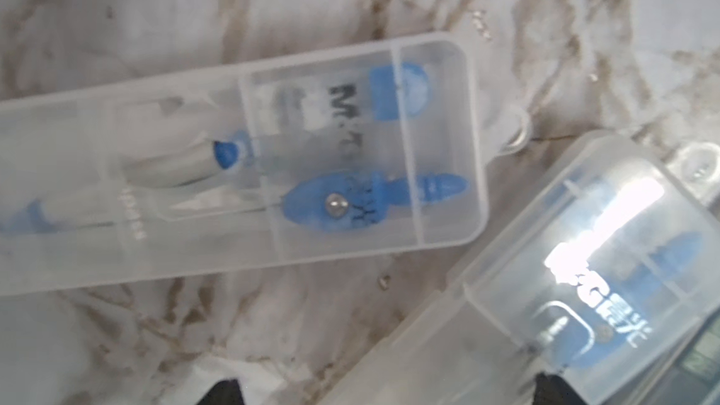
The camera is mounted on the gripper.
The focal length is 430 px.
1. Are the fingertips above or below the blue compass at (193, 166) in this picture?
below
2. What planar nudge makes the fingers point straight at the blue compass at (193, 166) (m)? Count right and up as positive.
-0.048, 0.041
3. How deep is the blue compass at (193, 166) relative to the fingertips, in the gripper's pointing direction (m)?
0.028
